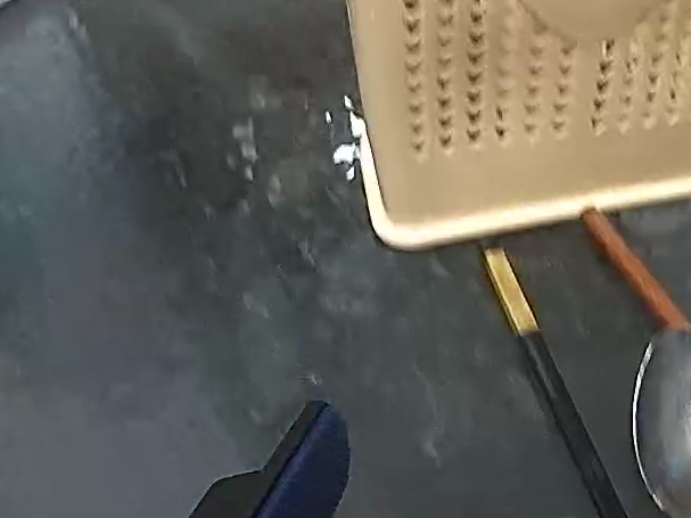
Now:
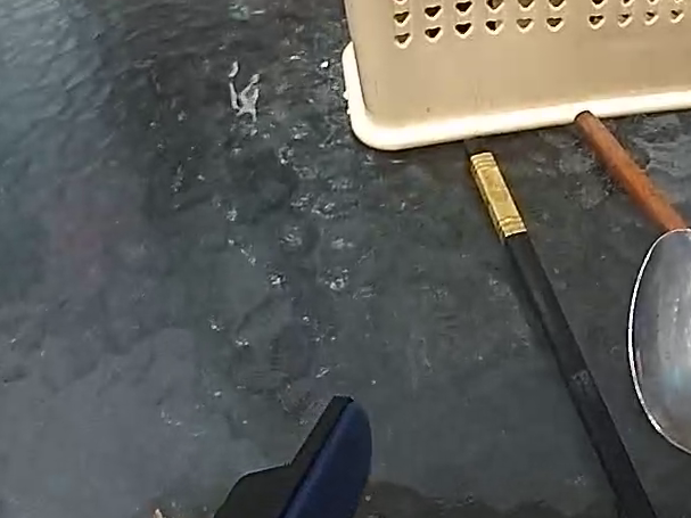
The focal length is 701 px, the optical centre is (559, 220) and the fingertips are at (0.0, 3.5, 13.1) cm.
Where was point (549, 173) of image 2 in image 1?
[557, 268]
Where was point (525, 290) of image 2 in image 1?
[538, 381]
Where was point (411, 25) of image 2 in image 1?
[426, 136]
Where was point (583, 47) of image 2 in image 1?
[586, 148]
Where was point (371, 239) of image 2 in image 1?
[394, 333]
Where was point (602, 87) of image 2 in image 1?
[605, 181]
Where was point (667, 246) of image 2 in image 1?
[666, 341]
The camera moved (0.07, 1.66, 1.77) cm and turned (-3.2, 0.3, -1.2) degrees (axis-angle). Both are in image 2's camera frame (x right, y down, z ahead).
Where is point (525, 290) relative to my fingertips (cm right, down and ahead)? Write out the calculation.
In image 1: (538, 381)
Lens distortion: small
With the camera's turn undone = (538, 381) rotated by (3.2, -0.3, 1.2) degrees = (532, 340)
Disparity in y = 340 - 290 = 50 px
Pixels from centre = 340 - 220 = 120 px
Depth = (focal length · move down - pixels from centre · move ahead) / disparity = (701 · 1.66 - 120 · 1.77) / 50 = (1163.66 - 212.4) / 50 = 951.26 / 50 = 19.0 cm
Right of the camera = (x - centre x) · depth / focal length = (525 - 559) · 19.0 / 701 = -0.9 cm
Down from the camera = (y - centre y) · depth / focal length = (290 - 220) · 19.0 / 701 = 1.9 cm
Offset = (right, down, depth) - fingertips = (-0.9, 1.9, 19.0) - (0.0, 3.5, 13.1) = (-0.9, -1.6, 5.9) cm
Between the fingers? no
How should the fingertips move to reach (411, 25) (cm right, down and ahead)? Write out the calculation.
In image 1: (426, 136)
Lens distortion: too large to triangulate
Estimated depth ≈ 18.5 cm
Right of the camera ≈ -4.1 cm
Down from the camera ≈ -5.4 cm
Offset = (right, down, depth) - fingertips = (-4.1, -5.4, 18.5) - (0.0, 3.5, 13.1) = (-4.1, -8.9, 5.4) cm
Between the fingers? no
